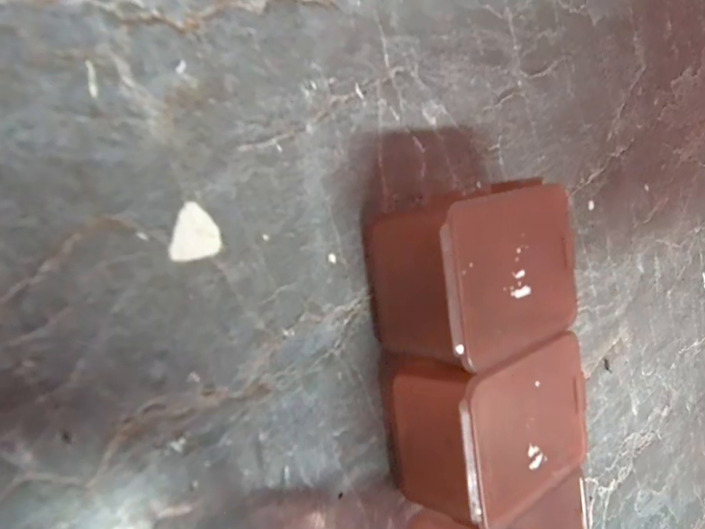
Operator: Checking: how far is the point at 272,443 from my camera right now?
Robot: About 11.1 cm from the camera.
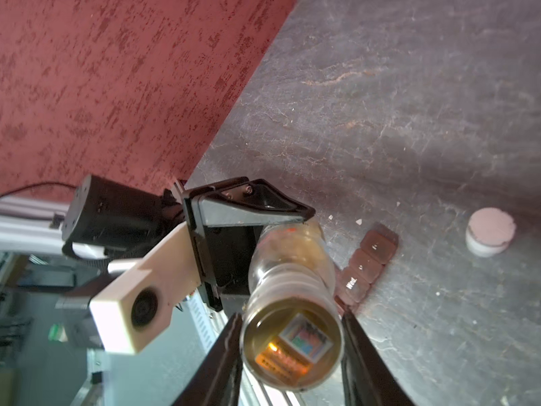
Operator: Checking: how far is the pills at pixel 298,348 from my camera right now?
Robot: About 8.2 cm from the camera.
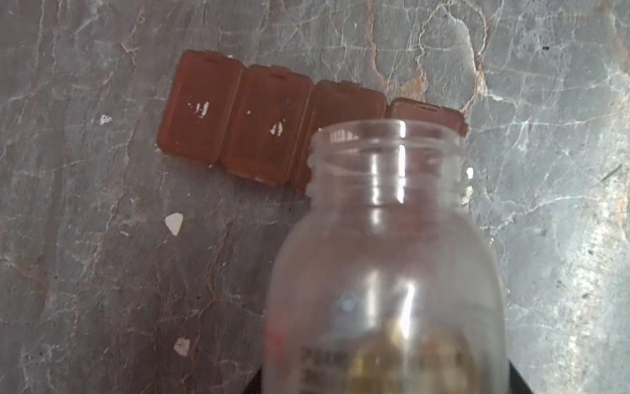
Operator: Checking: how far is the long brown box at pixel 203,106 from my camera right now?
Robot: About 15.0 cm from the camera.
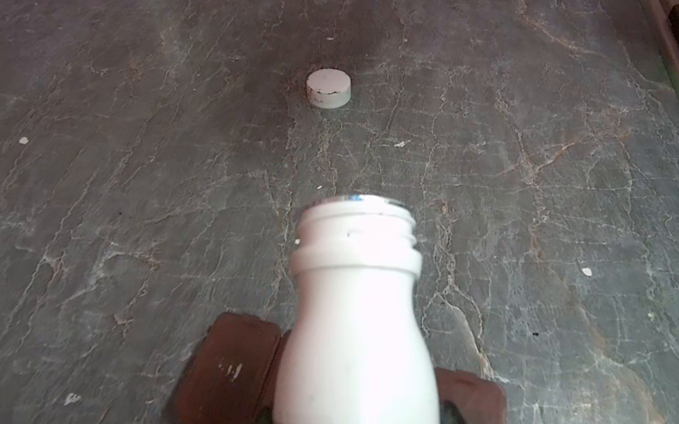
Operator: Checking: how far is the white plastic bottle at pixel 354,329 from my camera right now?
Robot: About 8.0 cm from the camera.
